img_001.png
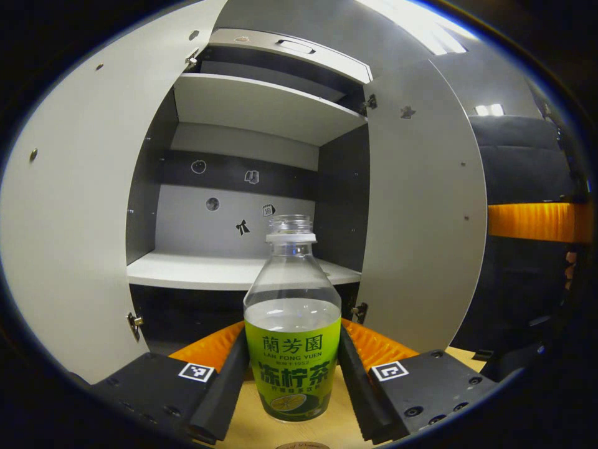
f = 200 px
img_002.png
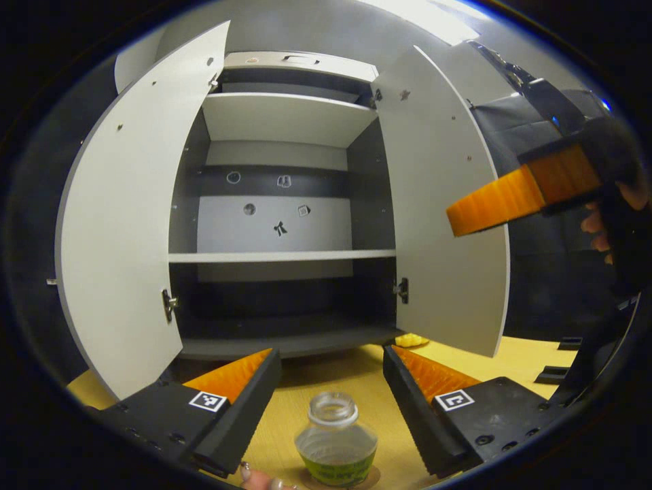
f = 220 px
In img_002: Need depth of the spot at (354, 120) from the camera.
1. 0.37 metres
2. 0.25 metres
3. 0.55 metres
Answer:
3. 0.55 metres
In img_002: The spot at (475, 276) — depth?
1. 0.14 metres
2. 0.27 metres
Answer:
2. 0.27 metres
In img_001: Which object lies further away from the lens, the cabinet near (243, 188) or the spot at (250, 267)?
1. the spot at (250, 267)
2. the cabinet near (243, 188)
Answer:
2. the cabinet near (243, 188)
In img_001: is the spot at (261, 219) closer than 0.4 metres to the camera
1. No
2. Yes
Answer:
1. No
